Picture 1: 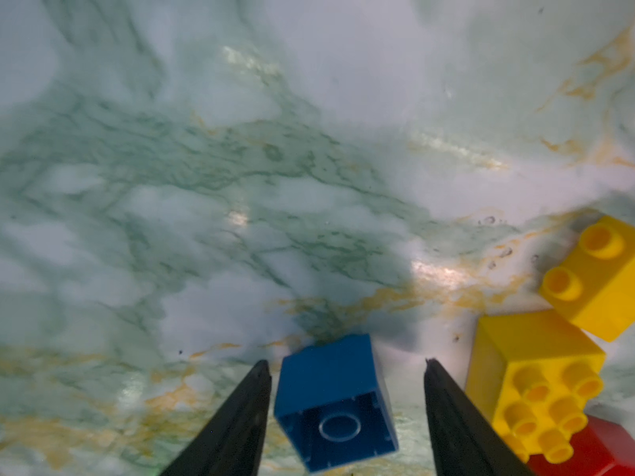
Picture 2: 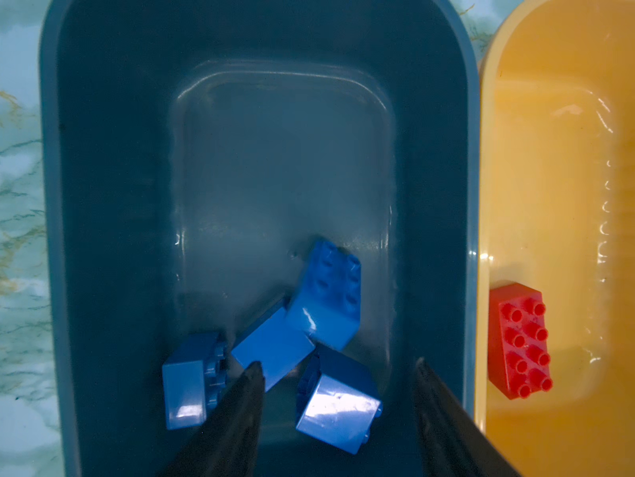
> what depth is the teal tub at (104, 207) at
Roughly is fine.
about 12 centimeters
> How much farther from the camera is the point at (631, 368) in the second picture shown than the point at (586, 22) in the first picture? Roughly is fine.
12 centimeters
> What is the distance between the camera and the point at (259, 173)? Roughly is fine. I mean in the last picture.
about 17 centimeters
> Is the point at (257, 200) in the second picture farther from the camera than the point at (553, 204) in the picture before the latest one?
yes
